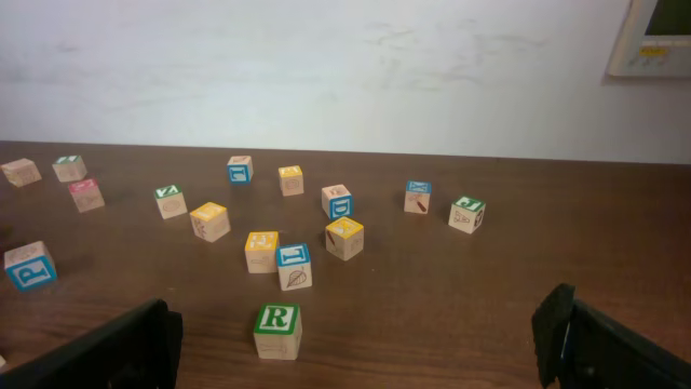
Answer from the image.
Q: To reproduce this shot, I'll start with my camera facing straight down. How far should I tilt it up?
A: 60 deg.
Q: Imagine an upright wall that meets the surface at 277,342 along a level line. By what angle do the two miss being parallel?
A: 1 deg.
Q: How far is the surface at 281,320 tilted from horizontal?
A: 1 deg.
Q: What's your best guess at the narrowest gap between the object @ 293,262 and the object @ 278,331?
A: 1.8 in.
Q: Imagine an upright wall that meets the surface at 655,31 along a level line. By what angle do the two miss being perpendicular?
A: 88 deg.
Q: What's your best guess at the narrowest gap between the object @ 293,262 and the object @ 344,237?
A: 1.4 in.
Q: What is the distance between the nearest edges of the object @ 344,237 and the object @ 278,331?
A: 3.8 in.
